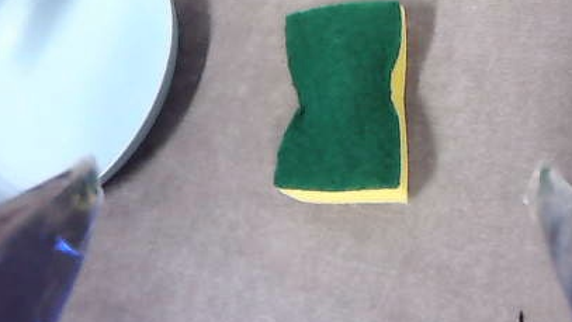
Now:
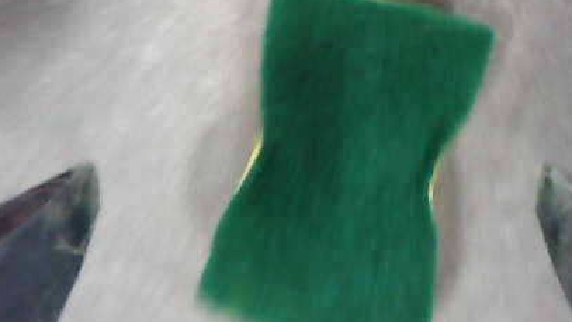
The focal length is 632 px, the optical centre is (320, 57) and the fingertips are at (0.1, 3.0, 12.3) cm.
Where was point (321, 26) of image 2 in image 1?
[308, 27]
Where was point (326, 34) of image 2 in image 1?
[311, 30]
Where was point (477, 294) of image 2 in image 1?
[449, 162]
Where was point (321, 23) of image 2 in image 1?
[308, 26]
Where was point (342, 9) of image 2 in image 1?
[316, 15]
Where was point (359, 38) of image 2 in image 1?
[327, 26]
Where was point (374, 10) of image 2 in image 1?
[332, 9]
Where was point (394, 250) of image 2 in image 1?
[369, 126]
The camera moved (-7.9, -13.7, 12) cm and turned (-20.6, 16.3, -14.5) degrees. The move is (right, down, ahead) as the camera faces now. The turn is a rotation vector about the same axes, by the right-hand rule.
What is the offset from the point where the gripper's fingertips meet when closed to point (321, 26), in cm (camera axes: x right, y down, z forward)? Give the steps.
In image 1: (308, 27)
Lens distortion: small
Corrected for the turn = (308, 27) rotated by (20.6, -16.3, 14.5) degrees = (153, -249)
Shift in y = -249 - 26 = -275 px
Pixels from centre = -249 - 57 = -306 px
Depth = (focal length × move down - pixels from centre × move ahead) / shift = (632 × (-13.7) - (-306) × 12) / (-275) = (-8658.4 - (-3672)) / (-275) = -4986.4 / (-275) = 18.1 cm
Right of the camera = (x - centre x) × depth / focal length = (321 - 320) × 18.1 / 632 = 0.0 cm
Down from the camera = (y - centre y) × depth / focal length = (26 - 57) × 18.1 / 632 = -0.9 cm
From the fingertips = (right, down, depth) - fingertips = (0.0, -0.9, 18.1) - (0.1, 3.0, 12.3) = (-0.1, -3.9, 5.8) cm
If I closed now, would that point be between the fingertips? no
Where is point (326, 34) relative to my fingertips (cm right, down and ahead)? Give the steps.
In image 1: (311, 30)
Lens distortion: small
Corrected for the turn = (311, 30) rotated by (20.6, -16.3, 14.5) degrees = (156, -245)
Shift in y = -245 - 34 = -279 px
Pixels from centre = -245 - 57 = -302 px
Depth = (focal length × move down - pixels from centre × move ahead) / shift = (632 × (-13.7) - (-302) × 12) / (-279) = (-8658.4 - (-3624)) / (-279) = -5034.4 / (-279) = 18.0 cm
Right of the camera = (x - centre x) × depth / focal length = (326 - 320) × 18.0 / 632 = 0.2 cm
Down from the camera = (y - centre y) × depth / focal length = (34 - 57) × 18.0 / 632 = -0.7 cm
From the fingertips = (right, down, depth) - fingertips = (0.2, -0.7, 18.0) - (0.1, 3.0, 12.3) = (0.1, -3.7, 5.7) cm
If I closed now, would that point be between the fingertips? no
